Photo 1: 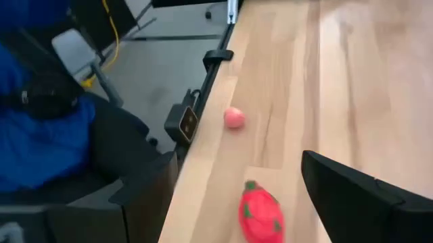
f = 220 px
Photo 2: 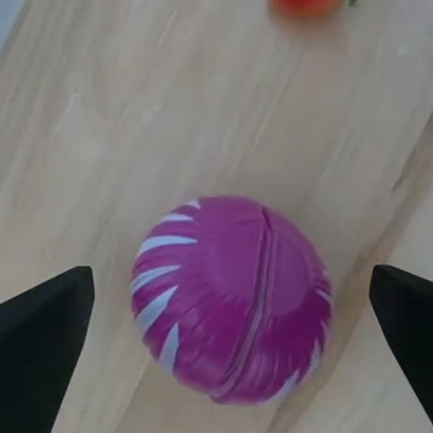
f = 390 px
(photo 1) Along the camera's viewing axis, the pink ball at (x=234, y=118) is 0.327 m out.
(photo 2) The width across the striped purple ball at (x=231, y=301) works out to 0.054 m.
